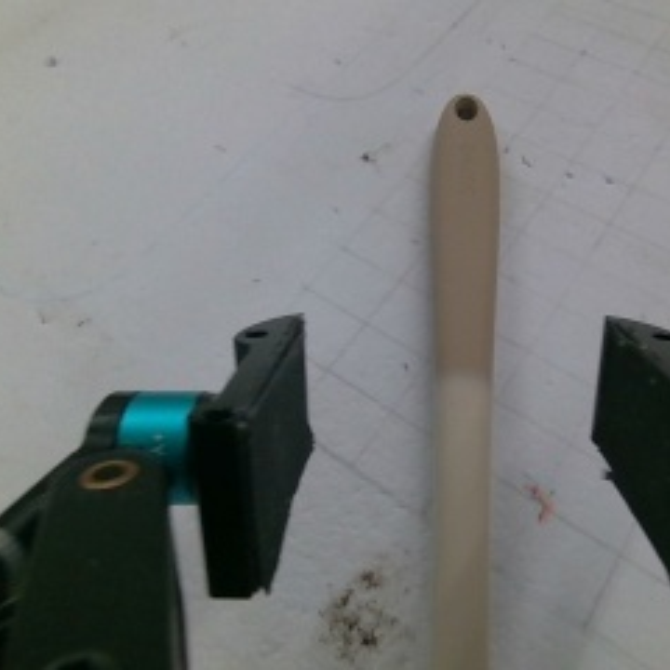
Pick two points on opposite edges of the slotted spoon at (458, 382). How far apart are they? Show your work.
Physical size ≈ 1.7 cm
Edge pixels: (434, 382), (492, 382)
Size in the image = 492 - 434 = 58 px
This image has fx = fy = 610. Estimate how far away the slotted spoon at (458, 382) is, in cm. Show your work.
Depth = focal length × physical size / size in the image = 610 × 1.7 / 58 = 17.9 cm
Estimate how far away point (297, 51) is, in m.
0.262
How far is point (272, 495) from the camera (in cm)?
8.1
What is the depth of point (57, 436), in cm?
17.7
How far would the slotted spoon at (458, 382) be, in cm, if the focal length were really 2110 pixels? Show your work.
Depth = focal length × physical size / size in the image = 2110 × 1.7 / 58 = 61.8 cm
